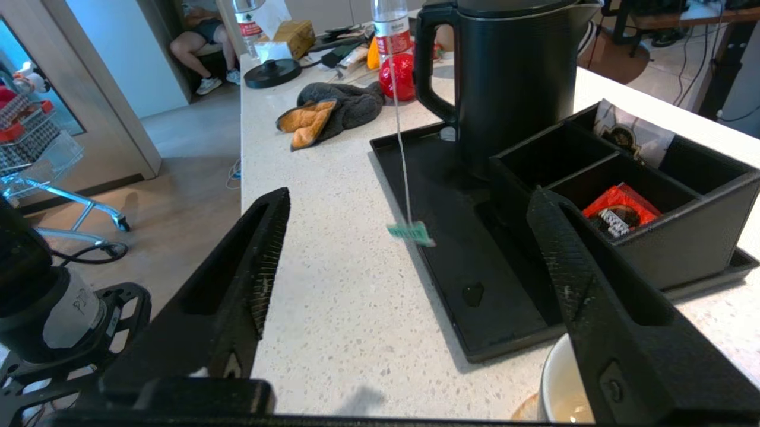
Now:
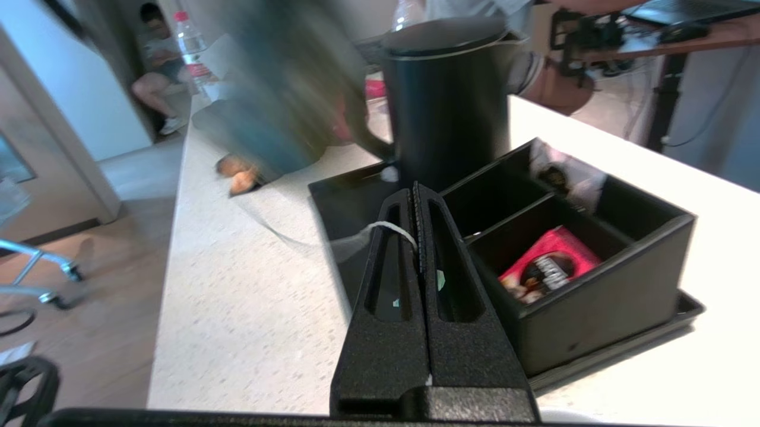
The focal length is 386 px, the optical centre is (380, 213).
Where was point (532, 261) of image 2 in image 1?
[596, 213]
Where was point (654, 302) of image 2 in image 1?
[710, 253]
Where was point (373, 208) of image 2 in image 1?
[431, 164]
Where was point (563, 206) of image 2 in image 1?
[630, 163]
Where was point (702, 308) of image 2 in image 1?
[756, 263]
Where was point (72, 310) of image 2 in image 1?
[121, 258]
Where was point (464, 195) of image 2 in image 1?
[527, 153]
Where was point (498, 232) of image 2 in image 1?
[562, 185]
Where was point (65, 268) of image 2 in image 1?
[115, 218]
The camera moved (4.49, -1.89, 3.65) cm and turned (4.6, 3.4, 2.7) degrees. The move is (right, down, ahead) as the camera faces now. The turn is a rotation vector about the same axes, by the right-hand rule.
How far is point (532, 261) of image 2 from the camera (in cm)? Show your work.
Match in image 1: (596, 213)
Lens distortion: small
With the camera's turn undone = (596, 213) rotated by (-4.6, -3.4, -2.7) degrees = (568, 234)
Shift in x = 568 - 532 = 36 px
Pixels from centre = 568 - 380 = 188 px
Depth = (focal length × move right - pixels from centre × move ahead) / shift = (386 × 4.49 - 188 × 3.65) / 36 = (1733.14 - 686.2) / 36 = 1046.94 / 36 = 29.1 cm
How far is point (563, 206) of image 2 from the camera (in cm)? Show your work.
Match in image 1: (630, 163)
Lens distortion: small
With the camera's turn undone = (630, 163) rotated by (-4.6, -3.4, -2.7) degrees = (595, 185)
Shift in x = 595 - 563 = 32 px
Pixels from centre = 595 - 380 = 215 px
Depth = (focal length × move right - pixels from centre × move ahead) / shift = (386 × 4.49 - 215 × 3.65) / 32 = (1733.14 - 784.75) / 32 = 948.39 / 32 = 29.6 cm
